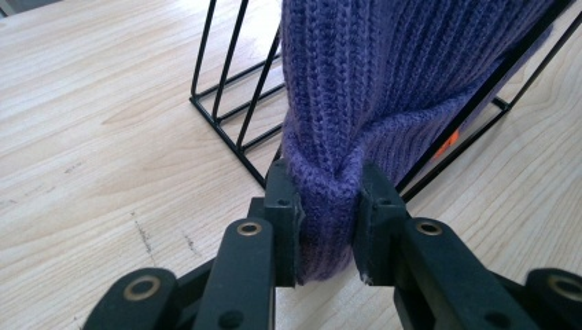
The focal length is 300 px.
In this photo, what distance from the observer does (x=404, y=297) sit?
0.069m

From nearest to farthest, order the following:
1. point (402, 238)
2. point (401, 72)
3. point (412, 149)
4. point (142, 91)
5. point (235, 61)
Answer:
point (402, 238), point (401, 72), point (412, 149), point (142, 91), point (235, 61)

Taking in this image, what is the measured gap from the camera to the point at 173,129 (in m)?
0.214

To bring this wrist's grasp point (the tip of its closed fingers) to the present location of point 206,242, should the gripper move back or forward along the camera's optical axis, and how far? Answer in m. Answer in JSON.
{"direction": "forward", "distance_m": 0.059}

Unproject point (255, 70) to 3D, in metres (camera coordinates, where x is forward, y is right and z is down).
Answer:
(0.248, -0.029, -0.079)

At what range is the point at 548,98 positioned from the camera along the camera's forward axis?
240 millimetres

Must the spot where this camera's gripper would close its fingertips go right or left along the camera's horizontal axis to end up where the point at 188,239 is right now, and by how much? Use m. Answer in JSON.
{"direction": "left", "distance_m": 0.069}

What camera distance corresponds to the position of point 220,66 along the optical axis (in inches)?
9.86

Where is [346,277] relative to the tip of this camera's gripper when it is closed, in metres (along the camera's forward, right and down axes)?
(0.050, 0.021, 0.054)

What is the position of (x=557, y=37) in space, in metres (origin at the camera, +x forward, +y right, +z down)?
(0.281, 0.253, -0.121)

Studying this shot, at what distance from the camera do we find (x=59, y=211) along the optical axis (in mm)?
180

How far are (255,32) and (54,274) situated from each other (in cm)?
23.7

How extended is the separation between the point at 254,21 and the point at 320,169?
0.827 feet

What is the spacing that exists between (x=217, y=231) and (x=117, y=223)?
0.061 metres

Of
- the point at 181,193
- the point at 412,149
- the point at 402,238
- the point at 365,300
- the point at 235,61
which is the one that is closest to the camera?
the point at 402,238

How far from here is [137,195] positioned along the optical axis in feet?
0.612

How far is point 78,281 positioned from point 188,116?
0.404 ft

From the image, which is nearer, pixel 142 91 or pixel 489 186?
pixel 489 186

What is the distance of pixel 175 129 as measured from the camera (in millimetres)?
214

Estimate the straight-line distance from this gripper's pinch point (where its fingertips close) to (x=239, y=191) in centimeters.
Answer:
8.8

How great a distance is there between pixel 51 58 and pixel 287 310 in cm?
28.0

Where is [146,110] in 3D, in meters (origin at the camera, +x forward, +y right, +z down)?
(0.223, -0.109, -0.041)

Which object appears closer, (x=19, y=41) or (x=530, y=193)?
(x=530, y=193)

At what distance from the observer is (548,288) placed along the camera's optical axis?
0.055 m

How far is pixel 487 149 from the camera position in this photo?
0.212 metres

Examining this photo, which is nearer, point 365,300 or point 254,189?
point 365,300

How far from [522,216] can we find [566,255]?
0.028 metres
